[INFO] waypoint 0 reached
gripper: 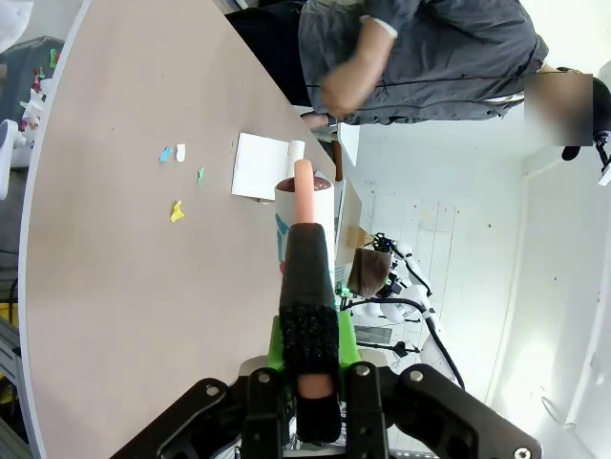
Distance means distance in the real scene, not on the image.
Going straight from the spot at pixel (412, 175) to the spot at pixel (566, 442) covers 3.34m.
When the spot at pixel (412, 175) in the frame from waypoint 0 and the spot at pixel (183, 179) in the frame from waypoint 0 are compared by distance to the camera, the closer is the spot at pixel (183, 179) in the frame from waypoint 0.
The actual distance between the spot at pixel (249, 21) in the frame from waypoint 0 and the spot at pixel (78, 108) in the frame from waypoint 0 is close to 0.65m.
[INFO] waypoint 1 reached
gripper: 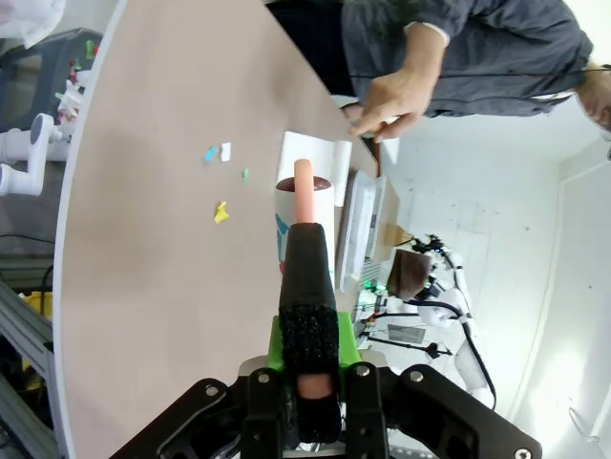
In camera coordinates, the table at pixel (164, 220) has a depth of 0.31m.
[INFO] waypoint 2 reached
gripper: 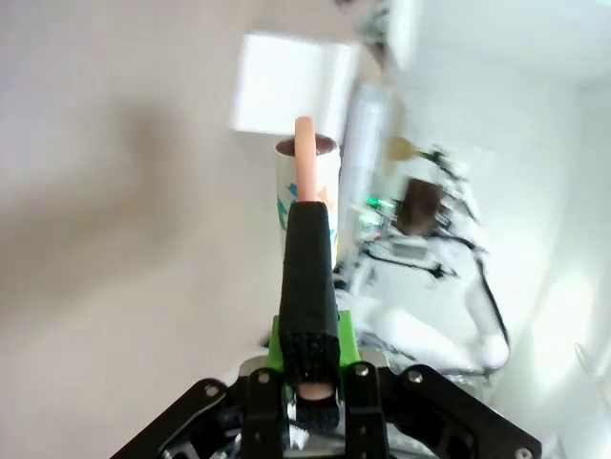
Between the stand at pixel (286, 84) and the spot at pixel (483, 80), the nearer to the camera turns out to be the stand at pixel (286, 84).
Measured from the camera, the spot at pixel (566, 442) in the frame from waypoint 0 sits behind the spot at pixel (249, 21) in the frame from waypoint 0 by 1.01m.
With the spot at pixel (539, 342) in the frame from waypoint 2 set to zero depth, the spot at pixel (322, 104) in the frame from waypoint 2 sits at -2.60m.
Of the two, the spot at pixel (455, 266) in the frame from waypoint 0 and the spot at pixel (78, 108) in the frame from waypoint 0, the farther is the spot at pixel (455, 266) in the frame from waypoint 0.
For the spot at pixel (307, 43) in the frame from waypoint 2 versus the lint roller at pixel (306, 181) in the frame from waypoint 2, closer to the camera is the lint roller at pixel (306, 181) in the frame from waypoint 2.
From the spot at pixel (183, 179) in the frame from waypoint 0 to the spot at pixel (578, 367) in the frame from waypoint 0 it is 2.78m.
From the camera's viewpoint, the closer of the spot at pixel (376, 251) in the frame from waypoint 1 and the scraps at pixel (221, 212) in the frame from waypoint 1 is the scraps at pixel (221, 212) in the frame from waypoint 1.
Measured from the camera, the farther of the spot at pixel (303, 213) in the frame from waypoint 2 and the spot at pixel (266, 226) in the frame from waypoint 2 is the spot at pixel (266, 226) in the frame from waypoint 2.
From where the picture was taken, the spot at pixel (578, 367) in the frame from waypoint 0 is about 1.91m away.
